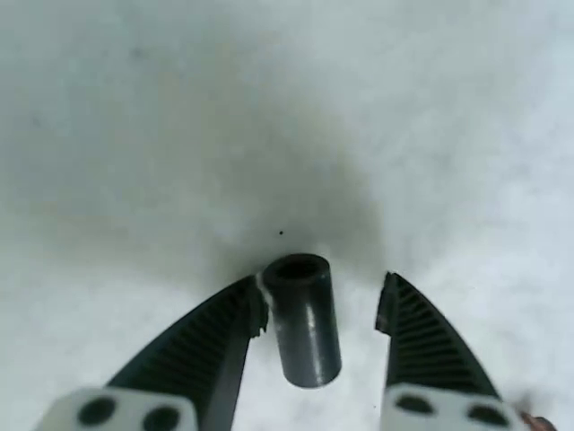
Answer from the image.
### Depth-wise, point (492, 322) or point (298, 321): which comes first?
The nearer one is point (298, 321).

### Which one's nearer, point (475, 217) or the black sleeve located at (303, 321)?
Should be the black sleeve located at (303, 321).

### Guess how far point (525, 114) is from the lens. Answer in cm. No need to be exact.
Depth: 14 cm.

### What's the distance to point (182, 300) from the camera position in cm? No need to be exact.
Its depth is about 14 cm.

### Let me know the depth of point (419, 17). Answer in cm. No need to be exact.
Estimated at 12 cm.

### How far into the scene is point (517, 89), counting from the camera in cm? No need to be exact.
That's 13 cm.

